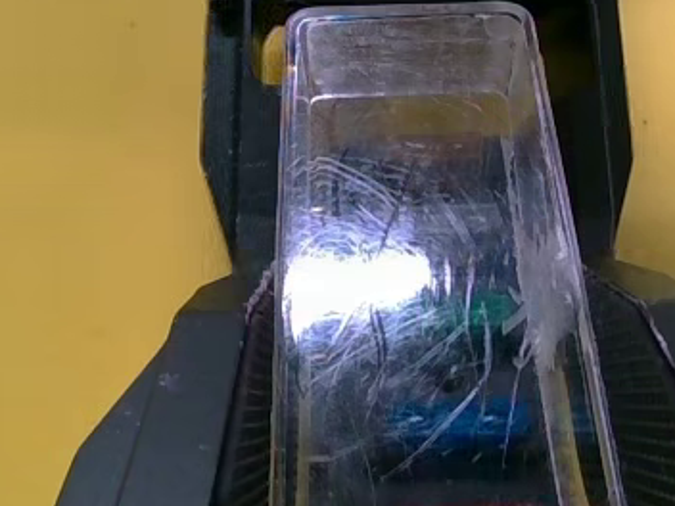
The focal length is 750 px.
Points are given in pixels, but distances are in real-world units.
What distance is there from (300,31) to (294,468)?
6.3 cm

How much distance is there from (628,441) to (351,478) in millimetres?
29

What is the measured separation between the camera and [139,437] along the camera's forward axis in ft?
0.21

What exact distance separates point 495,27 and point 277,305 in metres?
0.06

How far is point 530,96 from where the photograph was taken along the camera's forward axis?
0.353ft

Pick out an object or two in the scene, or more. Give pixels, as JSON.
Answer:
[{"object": "clear cover", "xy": [417, 257]}]

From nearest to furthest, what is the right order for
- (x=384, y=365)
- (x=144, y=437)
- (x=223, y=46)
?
(x=144, y=437)
(x=384, y=365)
(x=223, y=46)

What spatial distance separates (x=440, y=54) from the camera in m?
0.11

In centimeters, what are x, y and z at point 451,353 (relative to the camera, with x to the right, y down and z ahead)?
(1.4, 1.2, 9.0)

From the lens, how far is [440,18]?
4.42 inches

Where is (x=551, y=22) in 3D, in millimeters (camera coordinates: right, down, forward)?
(42, -45, 145)

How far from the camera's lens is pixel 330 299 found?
0.09 metres

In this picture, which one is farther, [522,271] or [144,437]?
[522,271]

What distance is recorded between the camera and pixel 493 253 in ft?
0.32

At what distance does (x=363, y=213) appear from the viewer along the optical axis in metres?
0.10

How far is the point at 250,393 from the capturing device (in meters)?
0.07

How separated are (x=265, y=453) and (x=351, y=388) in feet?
0.04
